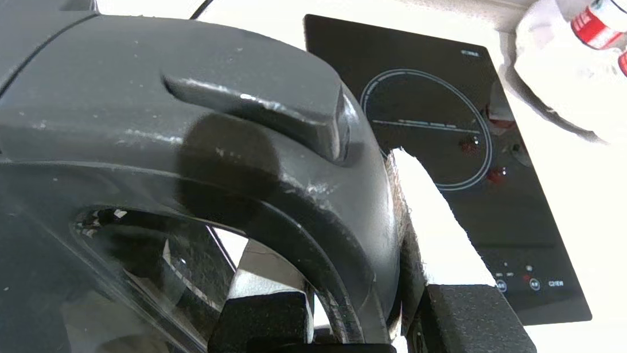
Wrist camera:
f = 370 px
What is the depth value of the spot at 559,42?
approx. 56.5 cm
Depth reading at the spot at 607,23?
approx. 51.3 cm
depth of the spot at 194,2
approx. 50.8 cm
